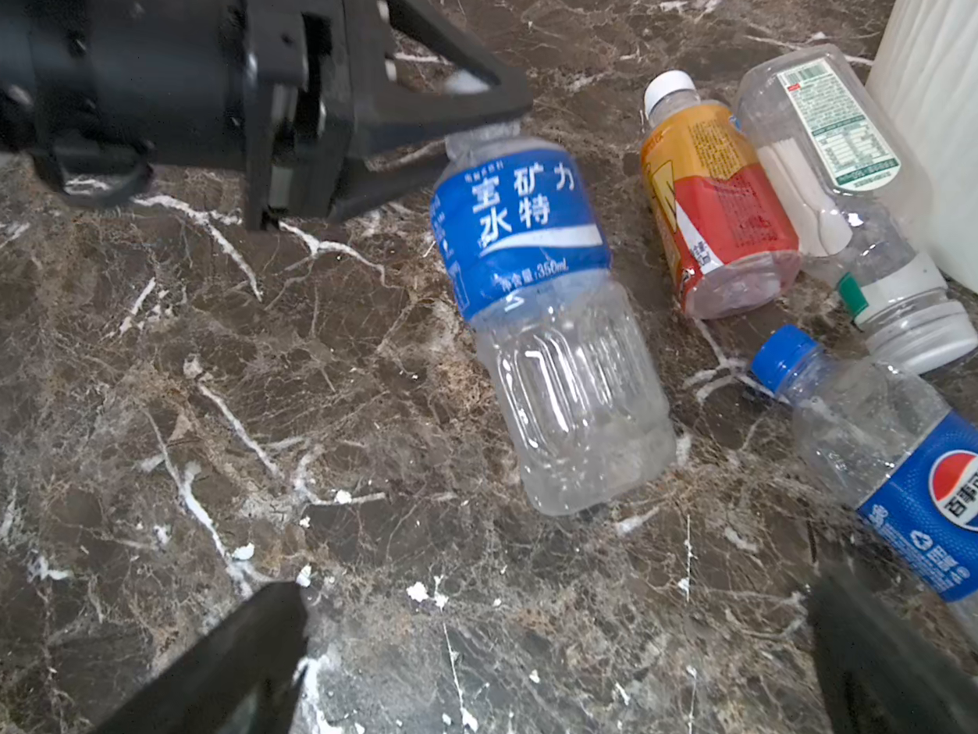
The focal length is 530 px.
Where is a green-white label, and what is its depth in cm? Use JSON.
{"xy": [862, 165], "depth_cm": 24.4}
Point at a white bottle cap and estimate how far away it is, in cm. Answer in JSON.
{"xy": [675, 81], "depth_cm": 30.2}
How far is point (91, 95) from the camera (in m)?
0.138
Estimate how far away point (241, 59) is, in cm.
15.1
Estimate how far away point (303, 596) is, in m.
0.267
